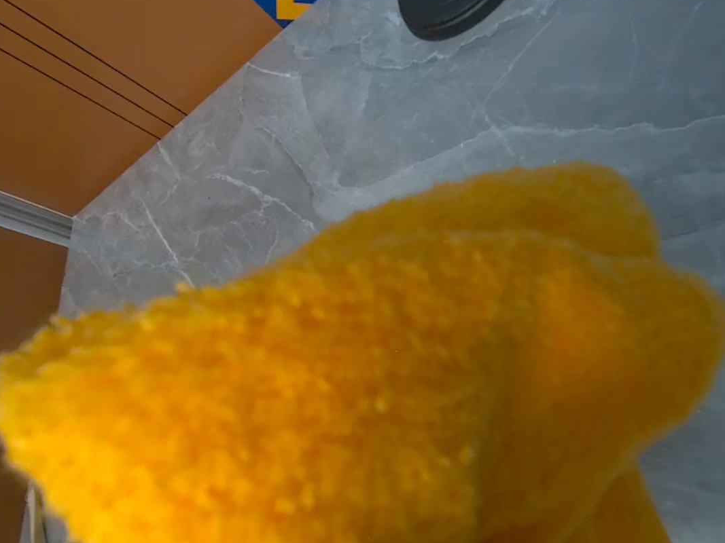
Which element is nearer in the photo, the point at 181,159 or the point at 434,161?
the point at 434,161

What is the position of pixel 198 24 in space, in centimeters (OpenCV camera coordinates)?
(-19.2, -26.7, 55.5)

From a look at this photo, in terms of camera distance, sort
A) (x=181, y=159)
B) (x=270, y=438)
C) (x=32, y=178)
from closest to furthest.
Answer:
1. (x=270, y=438)
2. (x=181, y=159)
3. (x=32, y=178)

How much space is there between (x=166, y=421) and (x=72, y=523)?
13 millimetres

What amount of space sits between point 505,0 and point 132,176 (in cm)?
60.0

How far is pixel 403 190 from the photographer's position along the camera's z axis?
36.2cm

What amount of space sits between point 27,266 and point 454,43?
2.739 ft

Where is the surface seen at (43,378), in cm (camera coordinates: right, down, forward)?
(-3.1, 1.0, 4.3)

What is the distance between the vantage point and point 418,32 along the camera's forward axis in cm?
39.1

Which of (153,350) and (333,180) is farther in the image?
(333,180)

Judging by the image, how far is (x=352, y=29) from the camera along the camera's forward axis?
461 mm

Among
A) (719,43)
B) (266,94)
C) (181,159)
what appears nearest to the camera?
(719,43)

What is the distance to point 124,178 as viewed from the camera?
74.5 centimetres

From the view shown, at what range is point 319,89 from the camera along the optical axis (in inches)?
18.48

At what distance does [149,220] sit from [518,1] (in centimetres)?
52.2

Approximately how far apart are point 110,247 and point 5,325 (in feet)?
0.859

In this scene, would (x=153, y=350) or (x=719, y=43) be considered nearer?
(x=153, y=350)

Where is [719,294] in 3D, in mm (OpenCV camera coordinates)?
(168, 11, 220)

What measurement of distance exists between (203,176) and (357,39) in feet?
0.813

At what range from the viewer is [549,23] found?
1.060 ft

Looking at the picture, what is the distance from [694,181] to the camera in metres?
0.242

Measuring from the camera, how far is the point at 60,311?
0.786 metres

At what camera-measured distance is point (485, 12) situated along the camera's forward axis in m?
0.356
